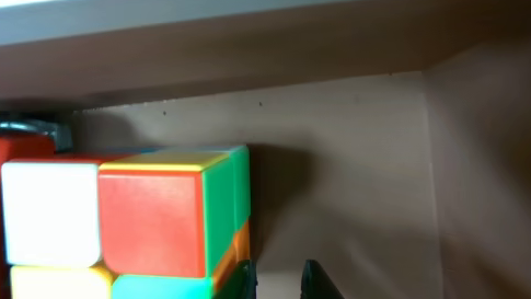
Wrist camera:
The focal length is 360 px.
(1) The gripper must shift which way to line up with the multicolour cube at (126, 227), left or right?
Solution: Left.
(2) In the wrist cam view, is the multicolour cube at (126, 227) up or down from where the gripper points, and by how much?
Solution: Up 1.0 inches.
